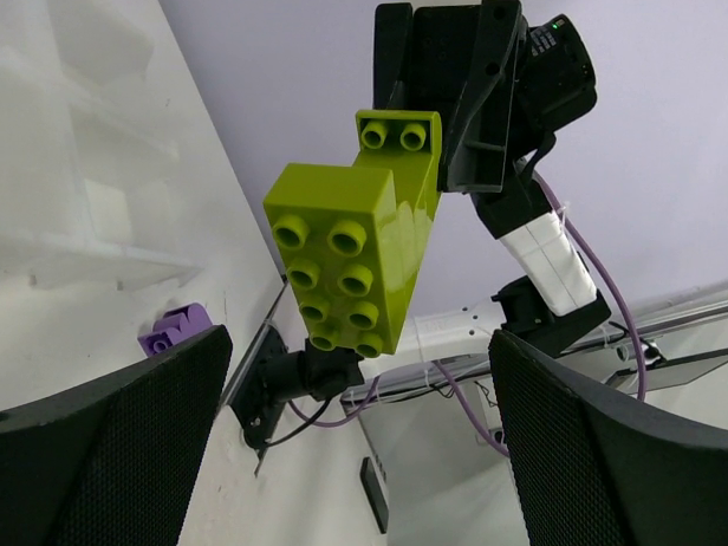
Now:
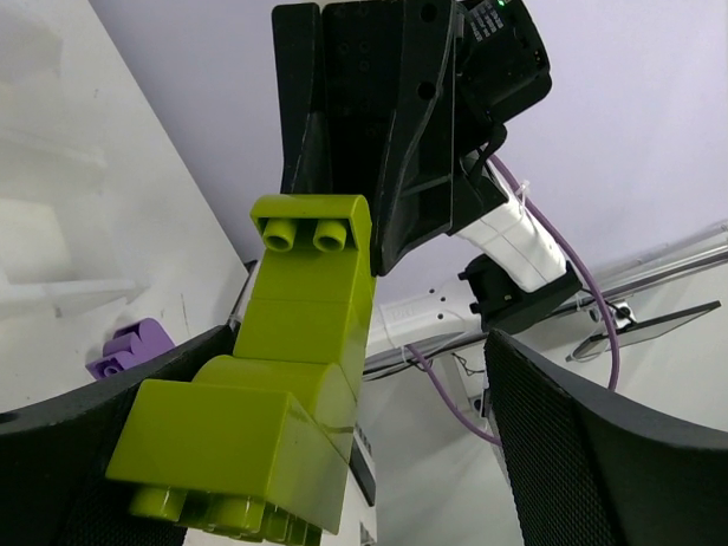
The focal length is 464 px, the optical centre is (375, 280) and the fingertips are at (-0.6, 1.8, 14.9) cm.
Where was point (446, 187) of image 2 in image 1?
[499, 158]
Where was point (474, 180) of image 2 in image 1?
[525, 180]
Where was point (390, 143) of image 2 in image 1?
[460, 101]
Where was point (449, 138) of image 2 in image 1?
[502, 123]
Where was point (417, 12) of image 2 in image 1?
[491, 11]
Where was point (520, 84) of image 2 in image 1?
[569, 95]
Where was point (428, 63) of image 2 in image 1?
[495, 48]
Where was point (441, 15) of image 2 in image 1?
[509, 16]
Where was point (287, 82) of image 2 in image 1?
[382, 58]
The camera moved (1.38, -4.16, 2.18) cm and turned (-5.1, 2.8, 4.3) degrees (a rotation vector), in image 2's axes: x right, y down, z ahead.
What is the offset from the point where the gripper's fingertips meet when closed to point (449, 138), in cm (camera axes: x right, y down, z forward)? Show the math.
In image 1: (502, 123)
Lens distortion: small
With the camera's turn undone = (502, 123) rotated by (5.1, -2.8, -4.3) degrees = (468, 69)
Shift in y = 69 - 138 = -69 px
Pixels from centre = 69 - 280 = -211 px
Depth = (focal length * move down - pixels from centre * move ahead) / shift = (464 * (-4.16) - (-211) * 2.18) / (-69) = (-1930.24 - (-459.98)) / (-69) = -1470.26 / (-69) = 21.3 cm
Right of the camera = (x - centre x) * depth / focal length = (449 - 375) * 21.3 / 464 = 3.4 cm
Down from the camera = (y - centre y) * depth / focal length = (138 - 280) * 21.3 / 464 = -6.5 cm
Offset = (right, down, depth) - fingertips = (3.4, -6.5, 21.3) - (-0.6, 1.8, 14.9) = (4.0, -8.3, 6.4) cm
Is that point where the fingertips would close? no
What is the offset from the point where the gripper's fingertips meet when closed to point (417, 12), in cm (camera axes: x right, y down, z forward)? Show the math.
In image 1: (491, 11)
Lens distortion: small
With the camera's turn undone = (491, 11) rotated by (5.1, -2.8, -4.3) degrees = (450, -52)
Shift in y = -52 - 12 = -64 px
Pixels from centre = -52 - 280 = -332 px
Depth = (focal length * move down - pixels from centre * move ahead) / shift = (464 * (-4.16) - (-332) * 2.18) / (-64) = (-1930.24 - (-723.76)) / (-64) = -1206.48 / (-64) = 18.9 cm
Right of the camera ≈ 1.7 cm
Down from the camera ≈ -11.1 cm
Offset = (right, down, depth) - fingertips = (1.7, -11.1, 18.9) - (-0.6, 1.8, 14.9) = (2.3, -12.9, 4.0) cm
Is that point where the fingertips would close? no
